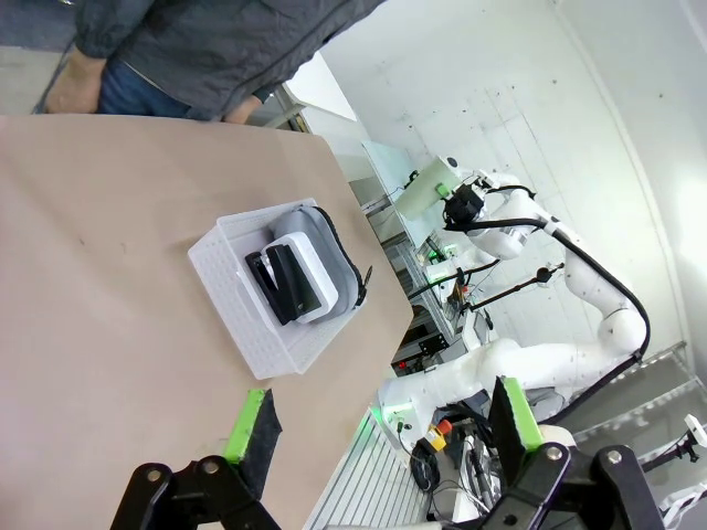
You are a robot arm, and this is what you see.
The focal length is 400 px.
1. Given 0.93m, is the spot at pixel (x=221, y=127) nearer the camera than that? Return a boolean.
true
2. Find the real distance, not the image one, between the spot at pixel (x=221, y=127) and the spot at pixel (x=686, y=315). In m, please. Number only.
3.40
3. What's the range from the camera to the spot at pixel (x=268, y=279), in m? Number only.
0.57
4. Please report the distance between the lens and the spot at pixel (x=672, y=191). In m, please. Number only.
2.08
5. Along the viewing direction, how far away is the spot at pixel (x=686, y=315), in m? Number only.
2.44
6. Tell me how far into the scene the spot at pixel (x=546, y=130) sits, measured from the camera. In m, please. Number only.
2.64
